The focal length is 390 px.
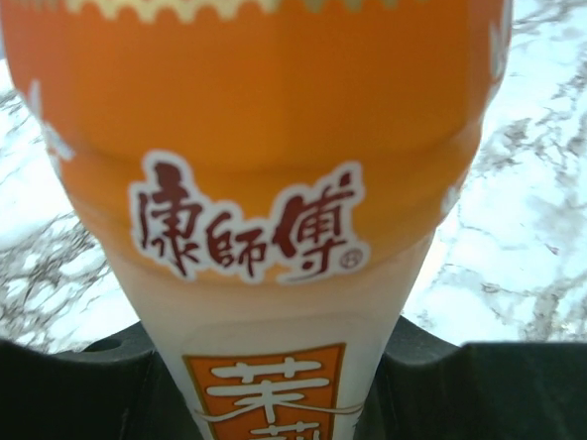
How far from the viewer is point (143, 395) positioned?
59 mm

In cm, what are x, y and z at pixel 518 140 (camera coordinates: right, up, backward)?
(22.4, 8.0, -38.1)

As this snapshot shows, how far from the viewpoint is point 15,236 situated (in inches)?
13.95

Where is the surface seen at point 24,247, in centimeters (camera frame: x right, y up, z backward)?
(-24.1, -2.4, -34.8)

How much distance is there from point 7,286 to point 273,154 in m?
0.379

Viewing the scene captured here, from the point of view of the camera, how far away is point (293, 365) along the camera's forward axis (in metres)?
0.064

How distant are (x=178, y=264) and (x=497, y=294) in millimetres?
311

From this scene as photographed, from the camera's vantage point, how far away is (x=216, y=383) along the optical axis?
0.068 metres

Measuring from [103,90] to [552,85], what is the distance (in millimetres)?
502

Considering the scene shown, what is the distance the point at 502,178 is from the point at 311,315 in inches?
14.22

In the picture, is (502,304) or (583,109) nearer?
(502,304)

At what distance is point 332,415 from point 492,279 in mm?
276

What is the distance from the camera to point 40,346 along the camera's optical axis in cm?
30.1

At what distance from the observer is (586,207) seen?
1.108 feet

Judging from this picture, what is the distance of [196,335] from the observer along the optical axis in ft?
0.201

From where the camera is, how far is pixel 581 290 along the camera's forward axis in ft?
0.983

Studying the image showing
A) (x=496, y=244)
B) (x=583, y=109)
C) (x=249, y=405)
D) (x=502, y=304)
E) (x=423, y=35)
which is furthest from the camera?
(x=583, y=109)

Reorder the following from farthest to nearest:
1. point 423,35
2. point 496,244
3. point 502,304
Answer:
point 496,244 > point 502,304 > point 423,35

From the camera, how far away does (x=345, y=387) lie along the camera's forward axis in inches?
2.88

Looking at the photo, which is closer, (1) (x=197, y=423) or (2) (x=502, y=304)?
(1) (x=197, y=423)

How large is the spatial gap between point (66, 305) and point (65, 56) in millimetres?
333

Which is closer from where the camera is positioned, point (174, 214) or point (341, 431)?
point (174, 214)

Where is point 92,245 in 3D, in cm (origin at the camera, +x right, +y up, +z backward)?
(-17.8, -2.2, -34.6)
